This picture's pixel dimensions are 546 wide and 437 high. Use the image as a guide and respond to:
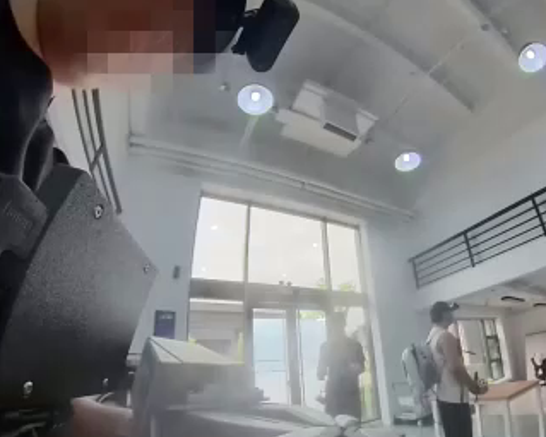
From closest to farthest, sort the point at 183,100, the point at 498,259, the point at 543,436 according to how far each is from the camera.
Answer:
the point at 543,436 → the point at 498,259 → the point at 183,100

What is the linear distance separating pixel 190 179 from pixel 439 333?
16.699ft

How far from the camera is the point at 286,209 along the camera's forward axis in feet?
19.979

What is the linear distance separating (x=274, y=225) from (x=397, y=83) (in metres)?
4.040

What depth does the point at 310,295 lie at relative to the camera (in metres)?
5.228

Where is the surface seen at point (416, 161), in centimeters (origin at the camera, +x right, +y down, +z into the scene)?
(312.8, -142.7, 535.9)

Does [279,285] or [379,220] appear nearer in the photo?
[279,285]

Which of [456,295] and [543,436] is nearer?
[543,436]

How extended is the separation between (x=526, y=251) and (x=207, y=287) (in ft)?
19.979

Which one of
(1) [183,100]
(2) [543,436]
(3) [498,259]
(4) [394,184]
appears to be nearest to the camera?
(2) [543,436]

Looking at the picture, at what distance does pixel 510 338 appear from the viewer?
558.3 cm

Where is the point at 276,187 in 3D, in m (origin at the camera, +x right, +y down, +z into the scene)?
(0.068, -0.680, 5.950)

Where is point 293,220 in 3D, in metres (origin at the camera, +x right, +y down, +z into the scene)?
(0.463, 0.032, 6.081)

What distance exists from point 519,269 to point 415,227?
10.319ft

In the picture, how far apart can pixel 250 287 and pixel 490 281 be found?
491.6 centimetres

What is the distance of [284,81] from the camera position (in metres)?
5.173

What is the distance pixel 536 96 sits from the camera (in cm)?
372.3

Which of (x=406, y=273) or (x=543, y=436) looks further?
(x=406, y=273)

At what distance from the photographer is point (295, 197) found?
5968mm

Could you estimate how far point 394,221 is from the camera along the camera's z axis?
6.721 meters

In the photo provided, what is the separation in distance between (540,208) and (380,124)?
13.051 ft

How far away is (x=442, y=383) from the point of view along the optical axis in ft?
5.528

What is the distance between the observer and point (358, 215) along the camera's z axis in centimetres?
638.6
